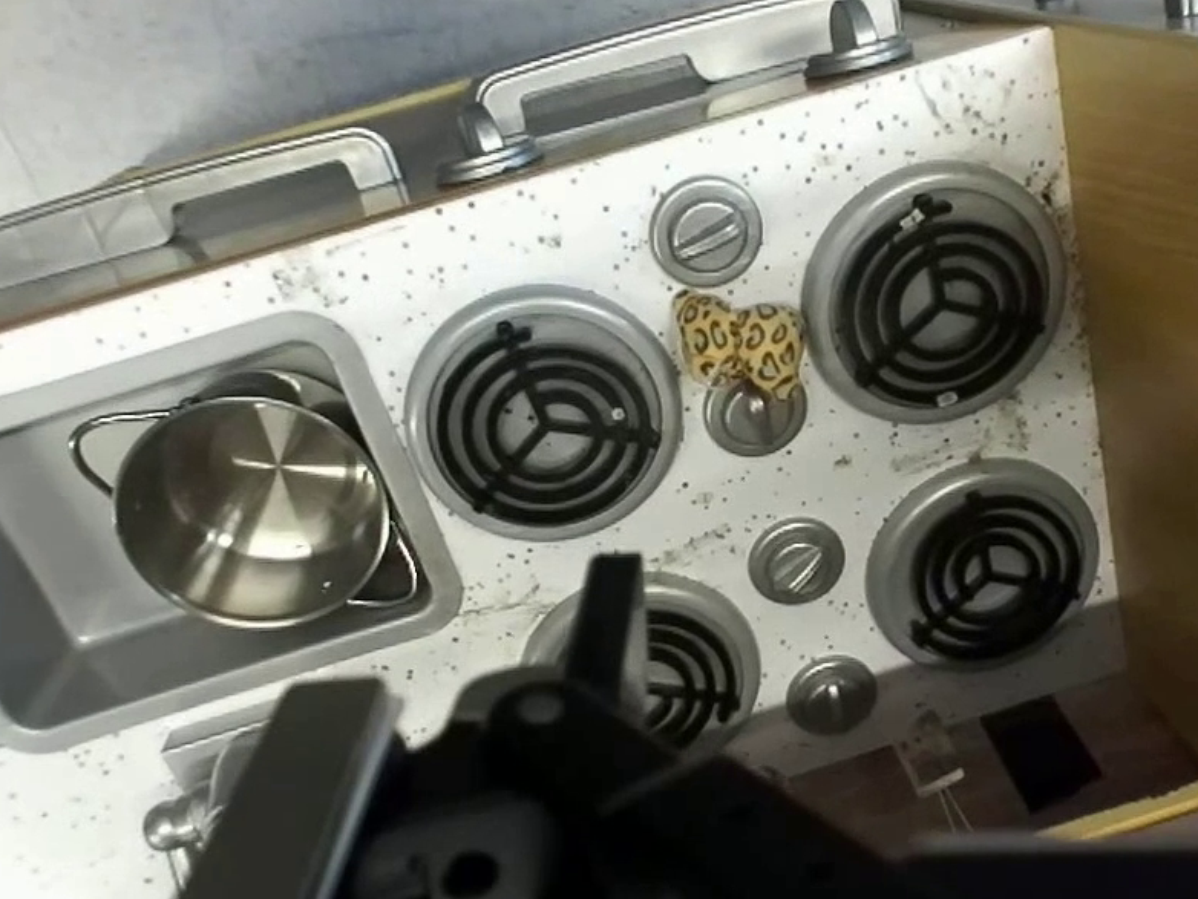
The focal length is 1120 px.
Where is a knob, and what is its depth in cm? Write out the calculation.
Location: (749, 428)
Edge pixels: (704, 409), (801, 427)
Size in pixels = sqrt((801 - 704)^2 + (427 - 409)^2) = 99 px
Actual size ≈ 5.0 cm
Depth = focal length * actual size / size in pixels = 1120 * 5.0 / 99 = 56.6 cm
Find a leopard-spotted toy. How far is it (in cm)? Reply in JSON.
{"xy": [737, 339], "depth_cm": 53.4}
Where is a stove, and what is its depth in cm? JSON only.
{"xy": [725, 503], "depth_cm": 59.3}
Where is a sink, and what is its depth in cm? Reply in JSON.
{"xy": [43, 552], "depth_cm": 60.2}
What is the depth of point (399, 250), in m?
0.51
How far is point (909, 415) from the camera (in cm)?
57.8
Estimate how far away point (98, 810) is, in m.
0.61
